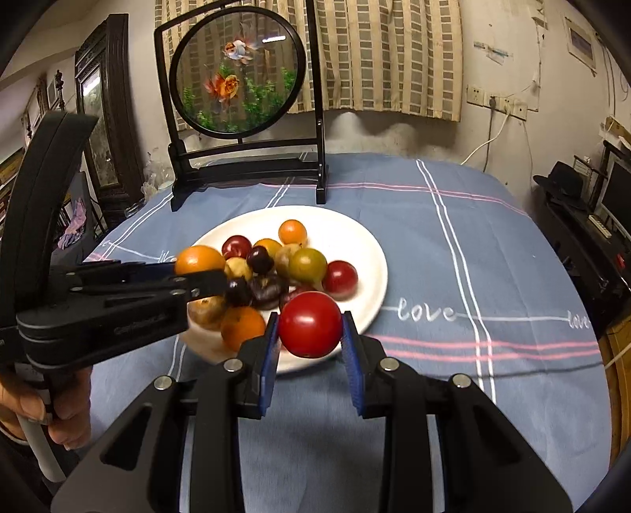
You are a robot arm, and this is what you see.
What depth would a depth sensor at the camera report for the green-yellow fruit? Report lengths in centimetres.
22.6 cm
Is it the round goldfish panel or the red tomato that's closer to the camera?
The red tomato
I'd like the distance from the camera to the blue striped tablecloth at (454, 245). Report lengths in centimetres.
30.0 cm
